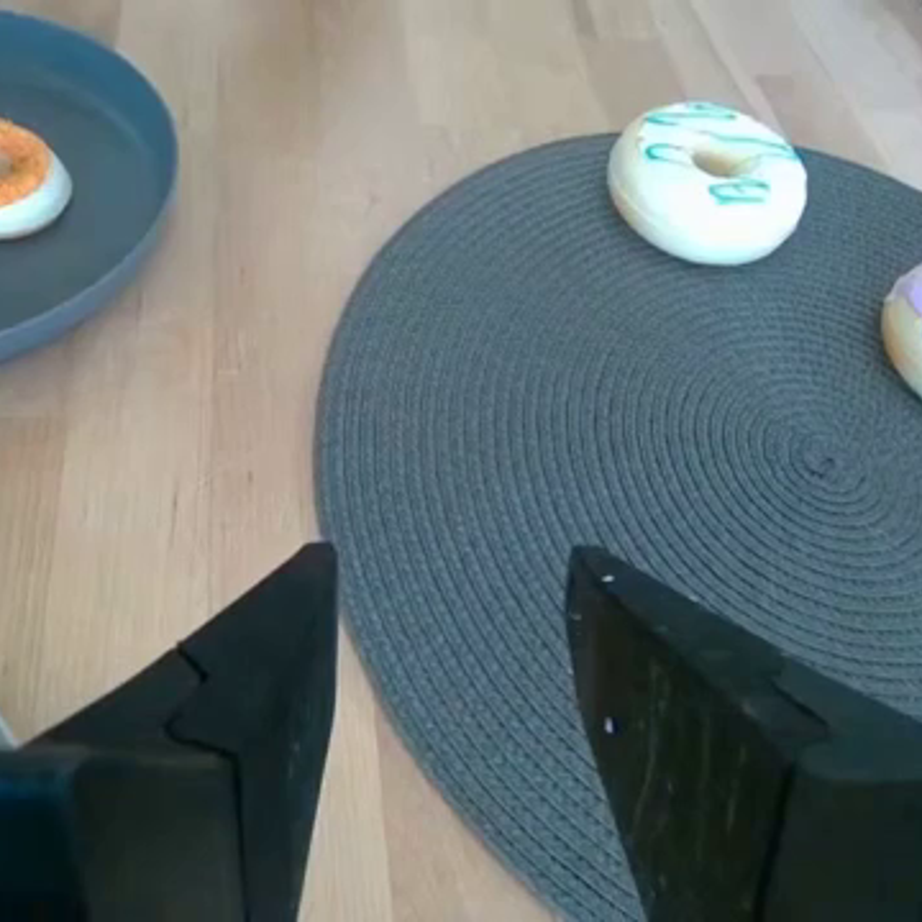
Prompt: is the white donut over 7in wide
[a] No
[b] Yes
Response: [a] No

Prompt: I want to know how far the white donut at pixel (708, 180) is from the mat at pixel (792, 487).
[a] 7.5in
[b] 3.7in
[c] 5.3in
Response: [c] 5.3in

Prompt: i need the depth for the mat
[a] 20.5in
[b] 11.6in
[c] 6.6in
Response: [b] 11.6in

